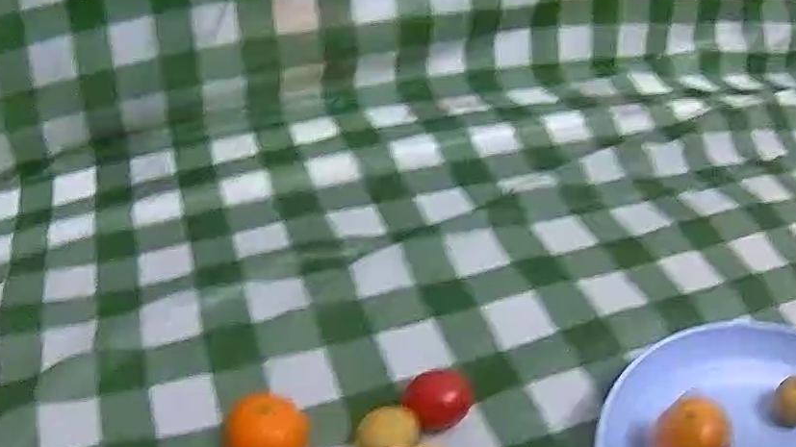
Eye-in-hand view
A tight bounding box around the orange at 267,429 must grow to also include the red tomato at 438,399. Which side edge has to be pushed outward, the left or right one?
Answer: right
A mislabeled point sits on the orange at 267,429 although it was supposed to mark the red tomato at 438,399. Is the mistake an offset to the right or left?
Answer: left
